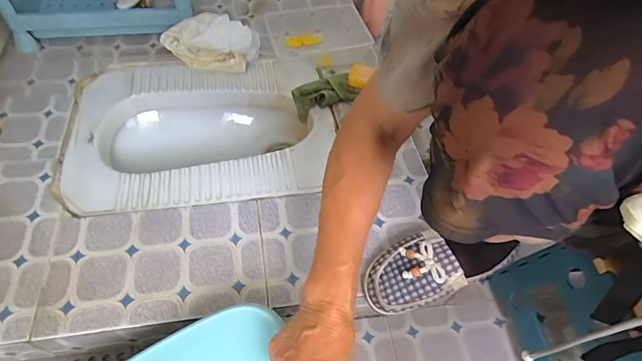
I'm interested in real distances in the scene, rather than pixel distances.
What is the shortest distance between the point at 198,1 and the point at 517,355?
964 mm

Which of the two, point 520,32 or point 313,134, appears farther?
point 313,134

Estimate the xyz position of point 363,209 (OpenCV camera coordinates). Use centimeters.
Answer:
(4.5, 3.2, 40.0)

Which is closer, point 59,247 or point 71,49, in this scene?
point 59,247

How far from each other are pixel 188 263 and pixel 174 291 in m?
0.044

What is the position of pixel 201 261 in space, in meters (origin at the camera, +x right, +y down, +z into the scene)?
(-0.174, 0.118, 0.518)

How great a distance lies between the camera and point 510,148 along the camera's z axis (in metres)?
0.181

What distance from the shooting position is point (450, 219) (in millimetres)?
242

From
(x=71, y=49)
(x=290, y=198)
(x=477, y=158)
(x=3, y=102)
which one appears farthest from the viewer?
(x=71, y=49)

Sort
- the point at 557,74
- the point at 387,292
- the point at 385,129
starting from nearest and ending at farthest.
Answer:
the point at 557,74 < the point at 385,129 < the point at 387,292

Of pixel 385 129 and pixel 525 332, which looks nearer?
pixel 385 129

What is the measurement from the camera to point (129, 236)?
532mm

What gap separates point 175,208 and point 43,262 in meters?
0.192

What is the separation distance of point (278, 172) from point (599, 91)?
1.731 feet

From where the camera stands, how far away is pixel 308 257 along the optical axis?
53.9 centimetres

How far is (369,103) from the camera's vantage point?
0.392 m

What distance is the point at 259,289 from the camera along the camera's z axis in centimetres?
49.8

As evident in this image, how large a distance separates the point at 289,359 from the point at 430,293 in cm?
22.1

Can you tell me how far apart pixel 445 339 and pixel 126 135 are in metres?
0.696

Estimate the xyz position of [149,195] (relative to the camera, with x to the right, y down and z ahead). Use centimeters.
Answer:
(-28.4, 2.5, 58.9)

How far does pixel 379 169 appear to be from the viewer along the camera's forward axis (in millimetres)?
409

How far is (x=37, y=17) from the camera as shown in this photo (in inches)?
28.38

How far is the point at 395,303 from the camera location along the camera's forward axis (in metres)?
0.484
